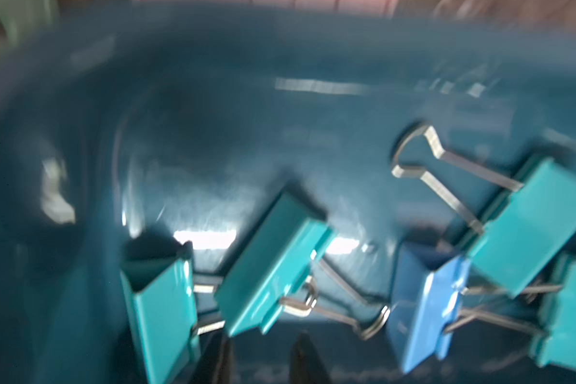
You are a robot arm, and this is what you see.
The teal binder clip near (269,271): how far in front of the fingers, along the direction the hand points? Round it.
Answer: About 3cm
